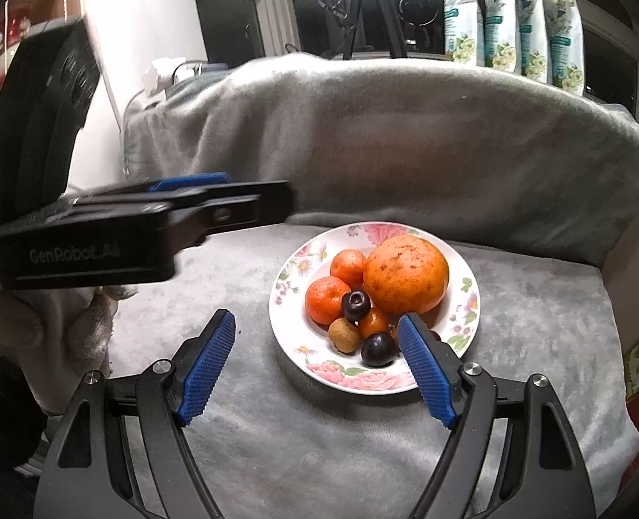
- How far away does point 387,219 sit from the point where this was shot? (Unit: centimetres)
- It's roughly 30.5 cm from the lens.
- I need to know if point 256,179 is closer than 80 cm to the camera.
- Yep
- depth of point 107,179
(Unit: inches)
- I'd estimate 15.3 in.
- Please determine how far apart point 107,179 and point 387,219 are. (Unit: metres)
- Somewhere around 0.538 m.
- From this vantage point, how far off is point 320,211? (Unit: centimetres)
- Close to 33.6 cm.
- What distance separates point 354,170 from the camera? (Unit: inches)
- 10.6 in.
